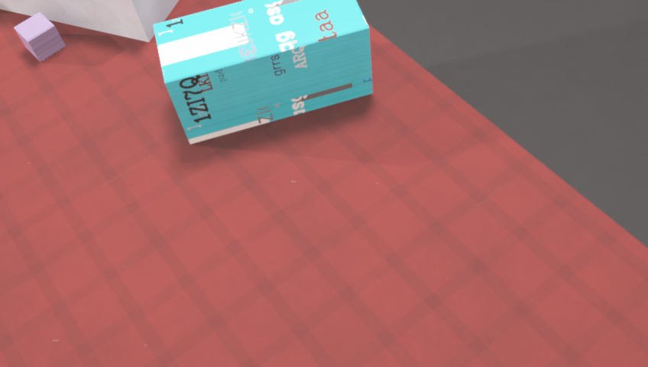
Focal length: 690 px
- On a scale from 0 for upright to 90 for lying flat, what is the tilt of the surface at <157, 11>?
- roughly 0 deg
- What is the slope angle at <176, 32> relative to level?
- roughly 0 deg
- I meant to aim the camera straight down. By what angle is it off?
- roughly 35 deg
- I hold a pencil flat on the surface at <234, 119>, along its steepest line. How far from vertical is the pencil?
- roughly 0 deg
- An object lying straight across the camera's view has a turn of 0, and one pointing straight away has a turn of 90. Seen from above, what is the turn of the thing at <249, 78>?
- roughly 16 deg
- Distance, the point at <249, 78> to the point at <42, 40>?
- roughly 0.179 m
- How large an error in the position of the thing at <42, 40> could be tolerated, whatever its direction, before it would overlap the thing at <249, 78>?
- roughly 0.102 m
